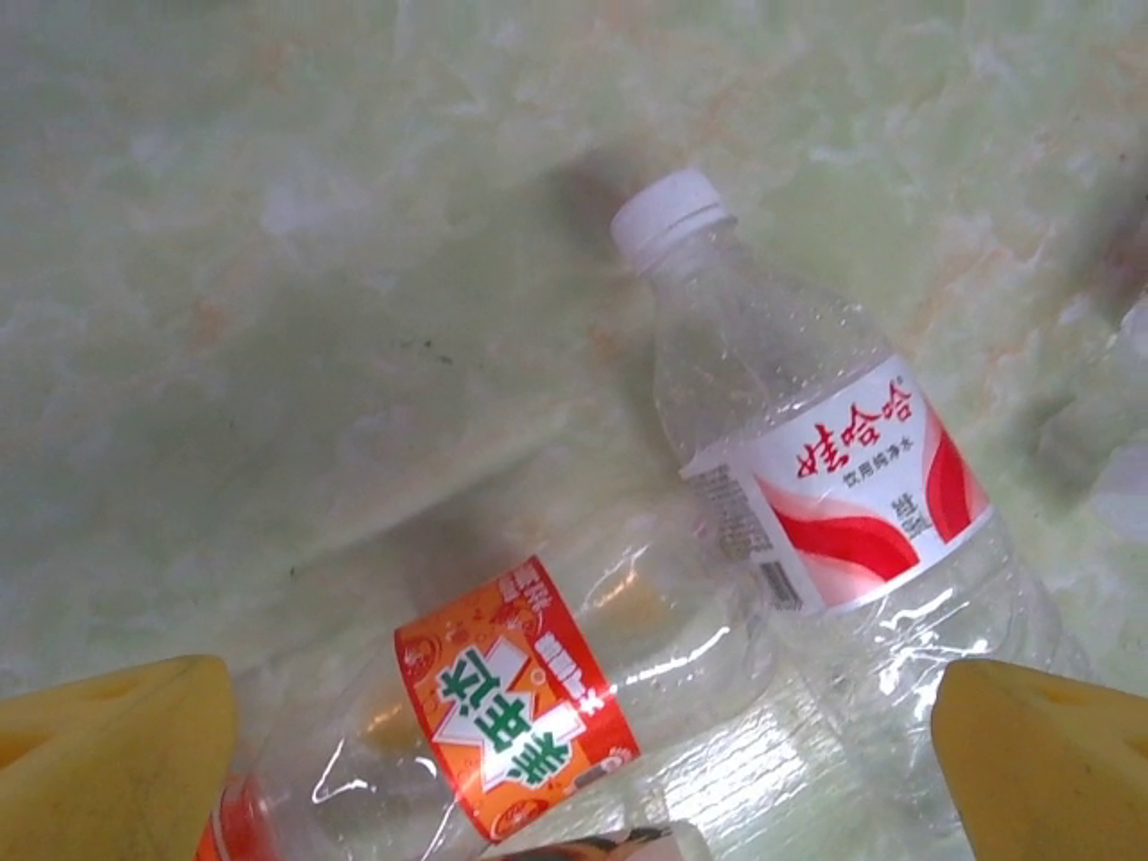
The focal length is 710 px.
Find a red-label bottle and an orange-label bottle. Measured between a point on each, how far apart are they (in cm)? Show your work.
Red-label bottle: pixel (843, 503), depth ≈ 16.9 cm
Orange-label bottle: pixel (521, 700), depth ≈ 15.6 cm
Gap across the image ≈ 8.8 cm
Depth gap = 16.9 - 15.6 = 1.3 cm
Straight-line distance = sqrt(gap across the image^2 + depth gap^2) = sqrt(8.8^2 + 1.3^2) = 8.9 cm
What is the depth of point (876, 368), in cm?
17.5
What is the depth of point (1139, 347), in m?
0.26
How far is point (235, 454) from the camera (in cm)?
21.0
